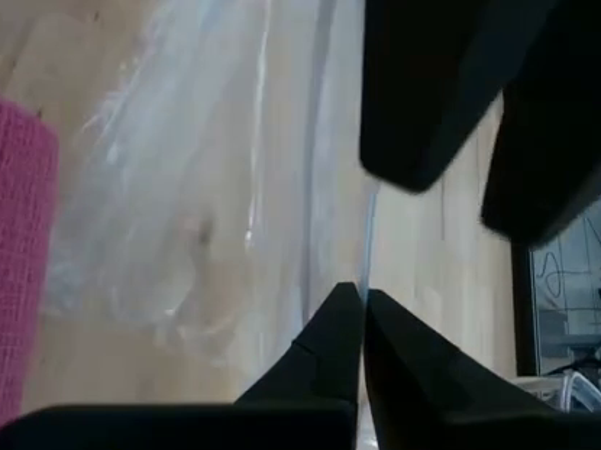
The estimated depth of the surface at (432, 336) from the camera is 0.078m.
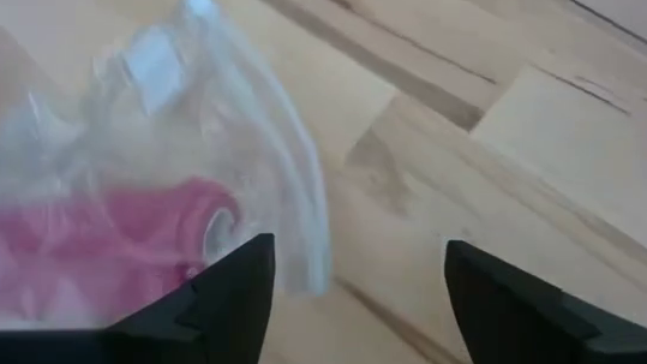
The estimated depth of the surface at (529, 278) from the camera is 0.080m.
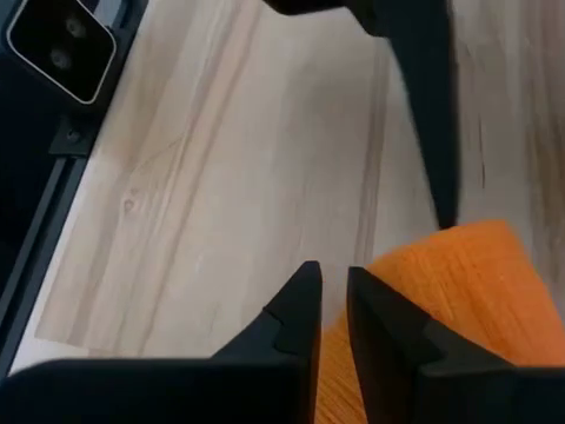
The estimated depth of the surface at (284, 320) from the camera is 0.070m.
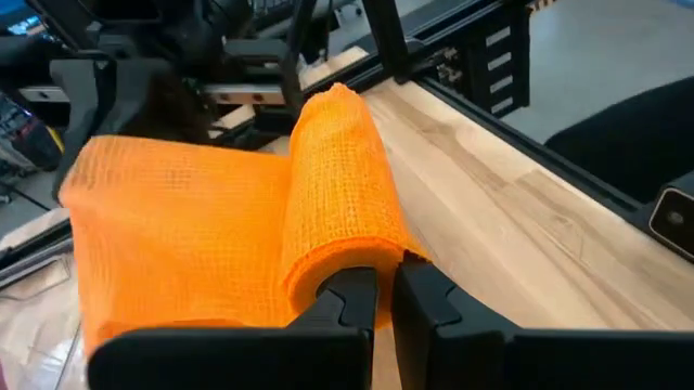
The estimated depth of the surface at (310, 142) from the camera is 0.127m.
